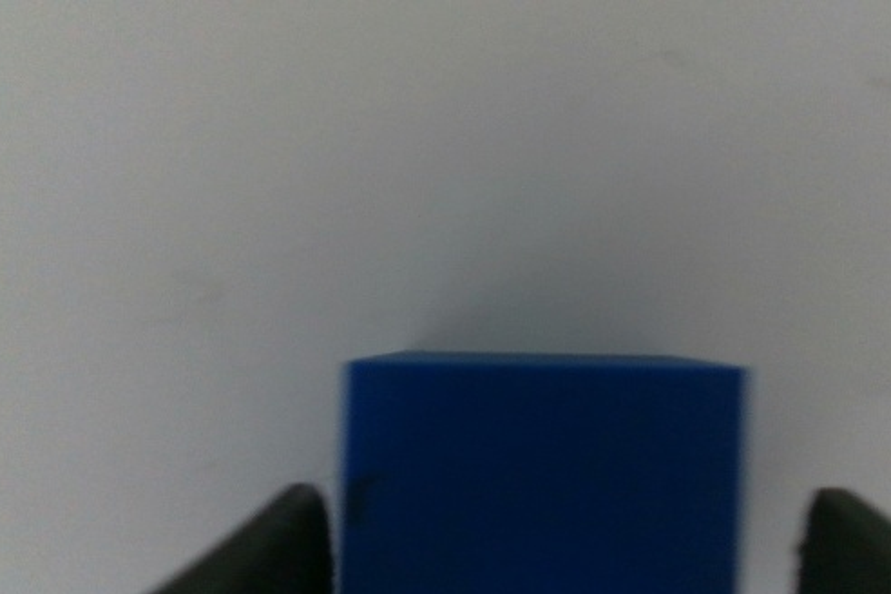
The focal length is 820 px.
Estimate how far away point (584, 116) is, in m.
0.153
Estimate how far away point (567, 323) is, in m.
0.151
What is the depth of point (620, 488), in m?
0.099
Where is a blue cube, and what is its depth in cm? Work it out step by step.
Location: (544, 464)
Opposite edges: (347, 501), (738, 508)
Span in pixels = √((738 - 347)² + (508 - 501)²) = 391 px
Physical span ≈ 4.7 cm
Depth = focal length · physical span / span in pixels = 820 · 4.7 / 391 = 9.9 cm
